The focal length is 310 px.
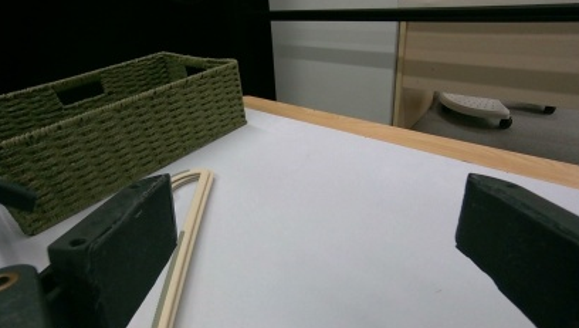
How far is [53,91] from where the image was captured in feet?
1.833

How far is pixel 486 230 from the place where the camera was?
0.083m

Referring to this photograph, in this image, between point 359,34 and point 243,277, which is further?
point 359,34

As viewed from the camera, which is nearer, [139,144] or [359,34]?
[139,144]

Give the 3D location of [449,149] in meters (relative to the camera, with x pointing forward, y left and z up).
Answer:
(0.483, -0.250, 0.022)

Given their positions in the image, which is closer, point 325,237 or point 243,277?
point 243,277

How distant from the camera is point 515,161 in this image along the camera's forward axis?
43.7 centimetres

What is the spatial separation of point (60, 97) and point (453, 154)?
0.704 meters

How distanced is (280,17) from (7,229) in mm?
1251

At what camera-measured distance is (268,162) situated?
0.473m

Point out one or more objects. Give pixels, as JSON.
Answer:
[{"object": "hanger", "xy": [189, 223]}]

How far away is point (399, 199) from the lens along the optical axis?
368mm

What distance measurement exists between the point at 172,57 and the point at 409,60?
1.138m

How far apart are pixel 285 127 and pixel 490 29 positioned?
108.9 cm

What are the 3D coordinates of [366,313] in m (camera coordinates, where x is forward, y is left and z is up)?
(0.253, -0.064, -0.123)

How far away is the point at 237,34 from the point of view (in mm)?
1374

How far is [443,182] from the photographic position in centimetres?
38.6

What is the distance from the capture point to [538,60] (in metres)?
1.131
